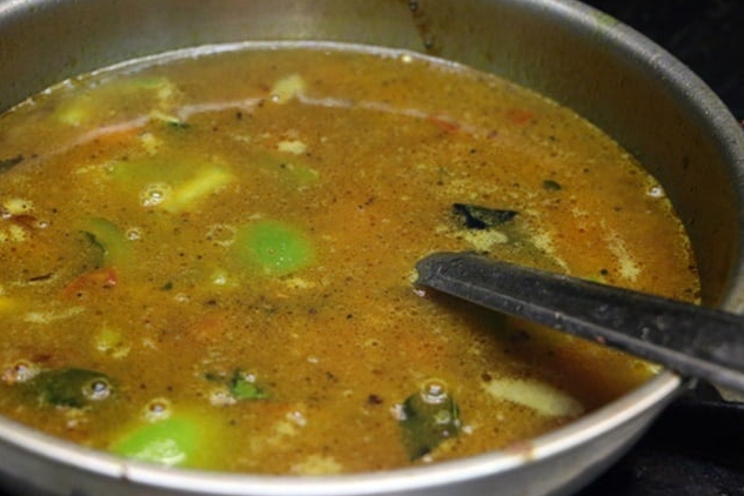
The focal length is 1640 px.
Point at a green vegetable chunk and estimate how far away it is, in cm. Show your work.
Pixel: (174, 441)
Endpoints: (111, 447), (221, 438)
Size in the image = √((221 - 111)² + (447 - 438)²) = 110 px
True size ≈ 3.3 cm
Distance = focal length · true size / size in the image = 1640 · 3.3 / 110 = 49.2 cm
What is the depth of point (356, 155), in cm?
61.5
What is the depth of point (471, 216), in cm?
58.2
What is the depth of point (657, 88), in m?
0.588
